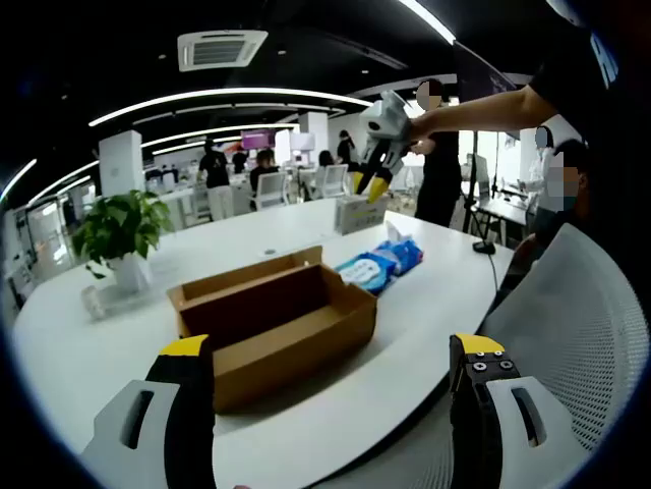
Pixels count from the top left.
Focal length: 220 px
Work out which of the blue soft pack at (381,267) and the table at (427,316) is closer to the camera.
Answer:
table
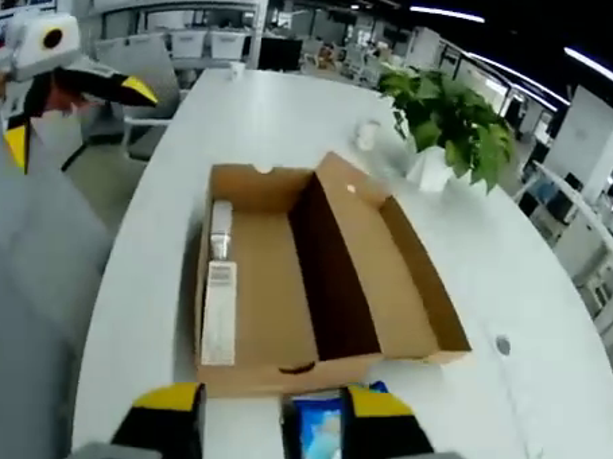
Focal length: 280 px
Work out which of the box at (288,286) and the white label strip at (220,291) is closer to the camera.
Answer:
white label strip
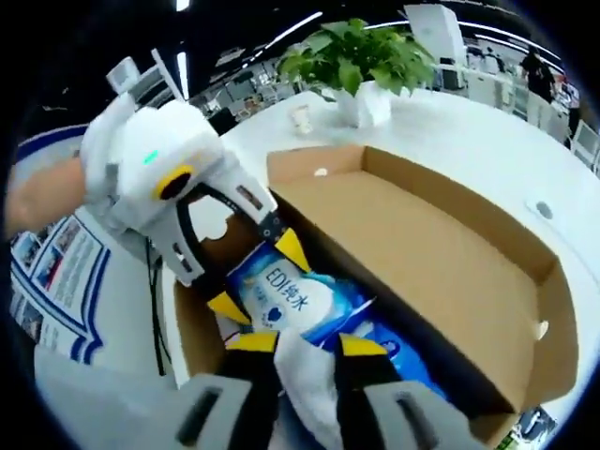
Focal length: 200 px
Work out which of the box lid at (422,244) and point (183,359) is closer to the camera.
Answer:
box lid at (422,244)
